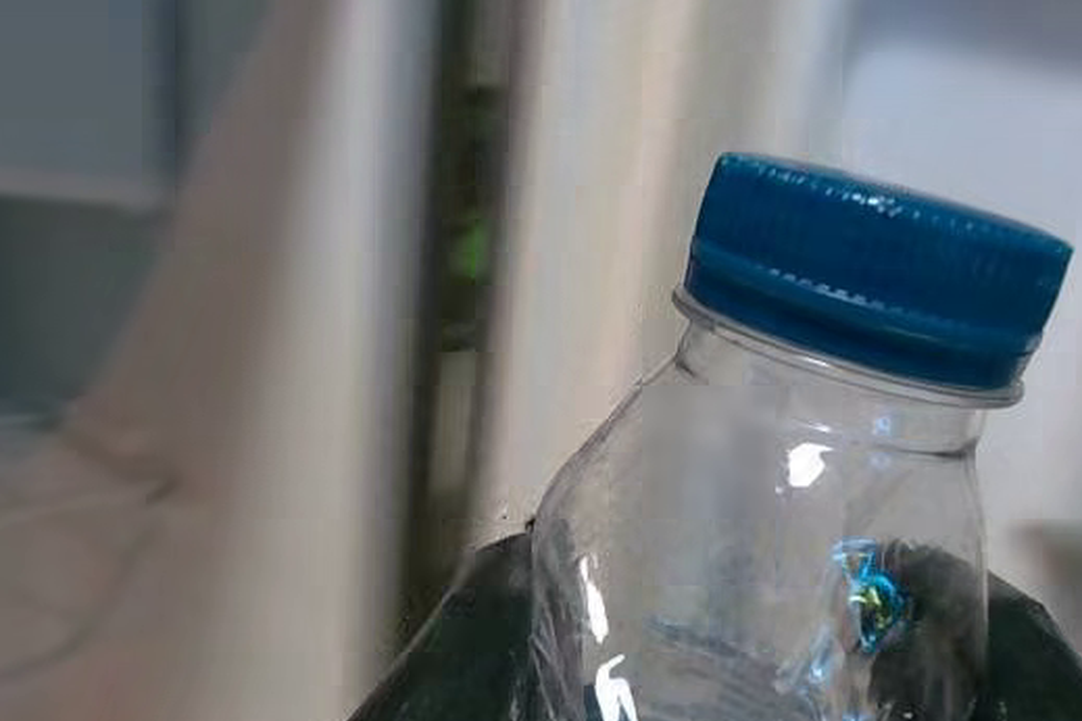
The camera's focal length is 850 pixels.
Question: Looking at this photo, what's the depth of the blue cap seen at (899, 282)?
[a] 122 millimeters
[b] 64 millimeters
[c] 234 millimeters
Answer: b

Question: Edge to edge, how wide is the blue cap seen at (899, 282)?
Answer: 13 millimeters

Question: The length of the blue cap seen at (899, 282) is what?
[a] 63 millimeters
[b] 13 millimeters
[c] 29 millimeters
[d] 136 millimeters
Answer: c

